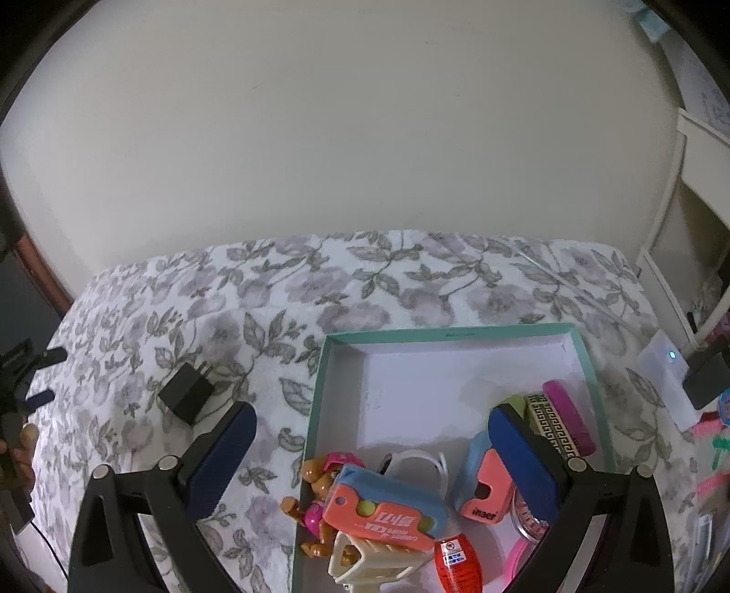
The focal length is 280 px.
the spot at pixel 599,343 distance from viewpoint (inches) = 8.6
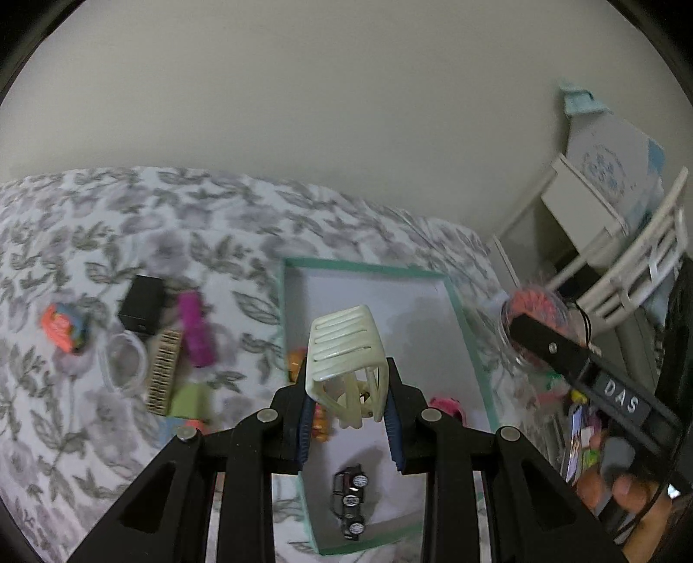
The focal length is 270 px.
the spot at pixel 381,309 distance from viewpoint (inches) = 12.5
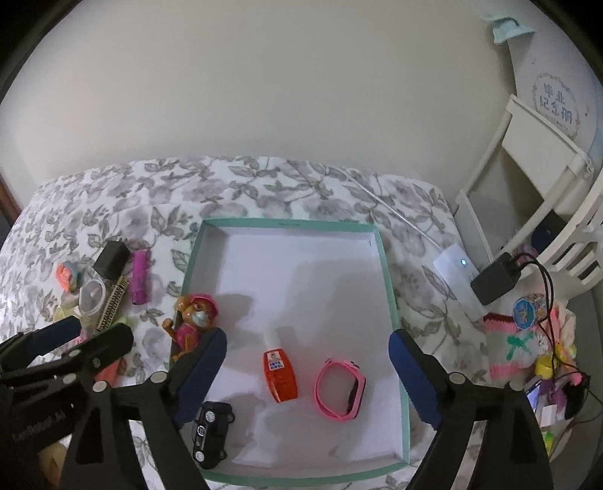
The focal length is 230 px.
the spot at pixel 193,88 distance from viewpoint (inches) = 11.4
